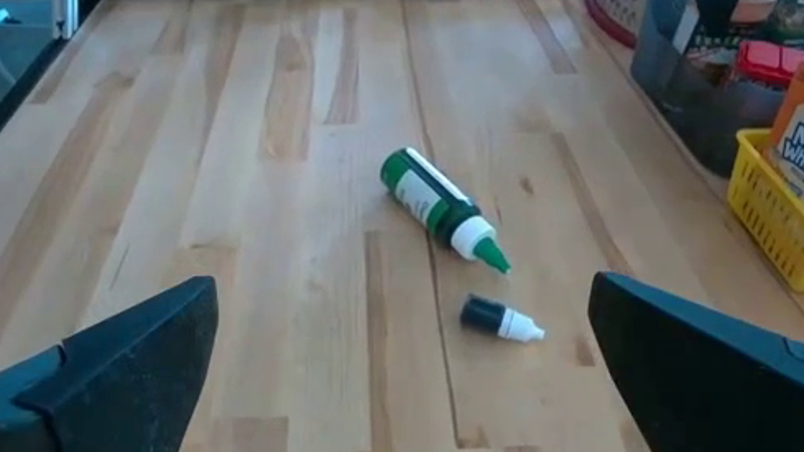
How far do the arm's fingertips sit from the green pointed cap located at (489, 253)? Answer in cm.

Close to 24.0 cm.

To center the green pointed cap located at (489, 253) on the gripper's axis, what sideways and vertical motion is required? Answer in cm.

Go 6.7 cm to the right and 8.8 cm down.

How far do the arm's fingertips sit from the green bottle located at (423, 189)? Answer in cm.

Close to 26.0 cm.

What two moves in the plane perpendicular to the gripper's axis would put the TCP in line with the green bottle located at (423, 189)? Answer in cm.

In the gripper's frame, pointing the fingers straight at the green bottle located at (423, 189) calls for a shift of 2.8 cm to the right and 5.8 cm down.

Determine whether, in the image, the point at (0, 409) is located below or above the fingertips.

In the image, the point at (0, 409) is below the fingertips.

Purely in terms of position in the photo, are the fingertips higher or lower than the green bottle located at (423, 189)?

In the photo, the fingertips appear lower than the green bottle located at (423, 189).

